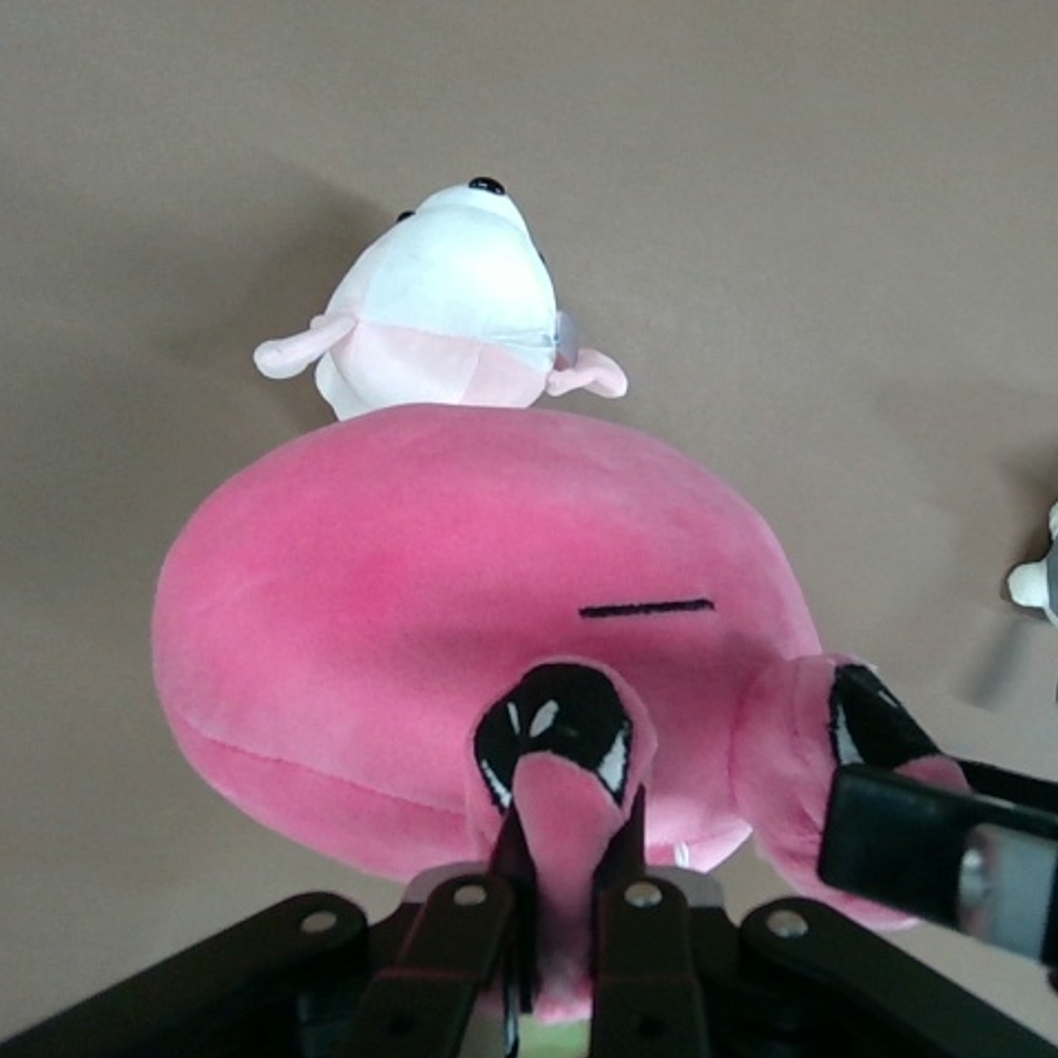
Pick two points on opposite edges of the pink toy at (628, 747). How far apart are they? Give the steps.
Real span ≈ 17.0 cm
Edge pixels: (240, 477), (883, 925)
Span in pixels = √((883 - 240)² + (925 - 477)²) = 784 px
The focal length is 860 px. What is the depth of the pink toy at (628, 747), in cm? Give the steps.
Distance from the camera = focal length × real span / span in pixels = 860 × 17.0 / 784 = 18.6 cm
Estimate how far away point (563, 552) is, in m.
0.190
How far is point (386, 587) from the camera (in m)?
0.188
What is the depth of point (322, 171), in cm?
46.7
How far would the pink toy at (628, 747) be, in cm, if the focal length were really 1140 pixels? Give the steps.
Distance from the camera = focal length × real span / span in pixels = 1140 × 17.0 / 784 = 24.7 cm
